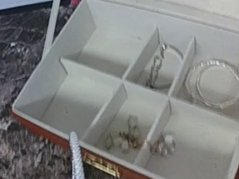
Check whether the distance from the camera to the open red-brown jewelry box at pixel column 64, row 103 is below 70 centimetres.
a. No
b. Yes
b. Yes
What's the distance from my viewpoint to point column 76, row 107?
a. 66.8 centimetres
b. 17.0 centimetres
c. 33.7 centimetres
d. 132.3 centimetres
c. 33.7 centimetres
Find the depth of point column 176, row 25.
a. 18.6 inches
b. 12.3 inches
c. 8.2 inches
b. 12.3 inches
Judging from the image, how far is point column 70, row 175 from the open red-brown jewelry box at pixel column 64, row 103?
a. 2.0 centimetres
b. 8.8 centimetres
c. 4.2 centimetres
b. 8.8 centimetres
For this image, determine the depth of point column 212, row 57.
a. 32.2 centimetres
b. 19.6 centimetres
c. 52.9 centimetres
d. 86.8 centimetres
a. 32.2 centimetres
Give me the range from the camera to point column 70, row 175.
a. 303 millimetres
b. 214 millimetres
a. 303 millimetres
